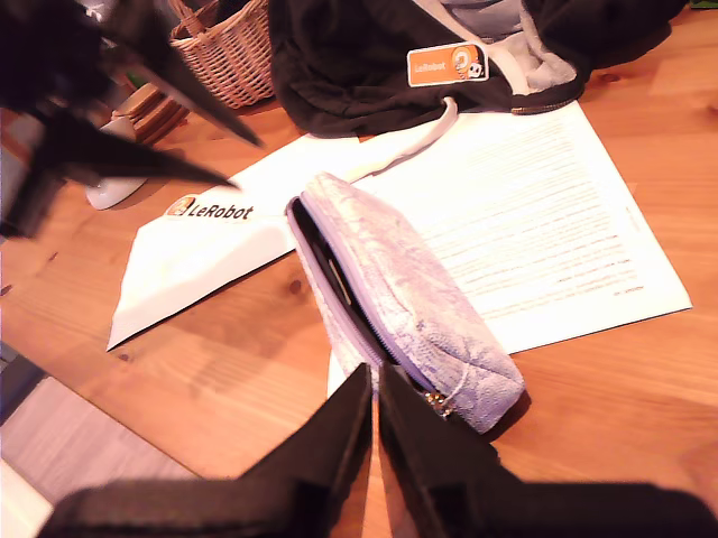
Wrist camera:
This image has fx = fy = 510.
distance from point 591,288 to the pouch @ 421,304? No need to be exact. Write numbers in words.
One hundred seventeen millimetres.

What's the distance from my viewpoint to point 638,87? No need to be exact. Write numbers in words.
Three hundred eighty-two millimetres.

For this image, determine the depth of the pouch @ 421,304. No need to be exact. Write numbers in words.
Two hundred thirty millimetres.

the camera and point 65,91 more than 140 millimetres apart? (Y/N)
Y.

